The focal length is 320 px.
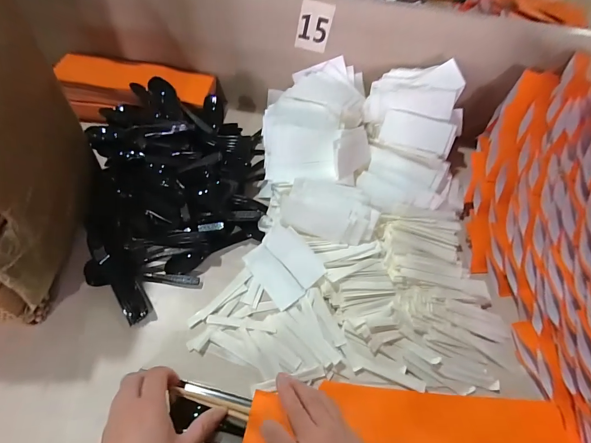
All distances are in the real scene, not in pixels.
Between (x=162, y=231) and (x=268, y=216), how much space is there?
0.513 ft

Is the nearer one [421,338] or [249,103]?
[421,338]

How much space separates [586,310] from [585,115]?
9.90 inches

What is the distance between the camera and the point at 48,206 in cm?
35.7

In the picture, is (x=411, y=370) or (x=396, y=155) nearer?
(x=411, y=370)

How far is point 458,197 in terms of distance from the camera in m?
0.536

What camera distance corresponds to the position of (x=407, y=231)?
0.462 m

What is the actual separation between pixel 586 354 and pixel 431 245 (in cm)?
19.9

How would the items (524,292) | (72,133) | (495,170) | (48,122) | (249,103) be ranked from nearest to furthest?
1. (48,122)
2. (72,133)
3. (524,292)
4. (495,170)
5. (249,103)

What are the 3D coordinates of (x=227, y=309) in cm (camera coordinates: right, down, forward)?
(-9.3, 11.9, 42.2)

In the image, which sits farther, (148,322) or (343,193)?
(343,193)

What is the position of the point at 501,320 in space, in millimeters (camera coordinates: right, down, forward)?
(284, 139, 457)

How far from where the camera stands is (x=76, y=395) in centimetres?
34.9

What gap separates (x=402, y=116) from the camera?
516 mm

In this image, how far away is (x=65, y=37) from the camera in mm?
551

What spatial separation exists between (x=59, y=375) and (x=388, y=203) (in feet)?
1.595

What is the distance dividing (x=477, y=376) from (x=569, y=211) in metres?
0.245

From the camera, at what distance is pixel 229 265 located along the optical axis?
1.505ft

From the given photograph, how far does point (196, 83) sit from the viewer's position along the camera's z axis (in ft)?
1.898

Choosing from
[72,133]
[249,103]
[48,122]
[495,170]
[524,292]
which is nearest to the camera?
[48,122]

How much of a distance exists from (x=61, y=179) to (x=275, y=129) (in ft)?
0.966

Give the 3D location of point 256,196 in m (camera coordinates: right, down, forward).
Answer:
(-0.067, -0.041, 0.526)

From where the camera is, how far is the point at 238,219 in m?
0.473
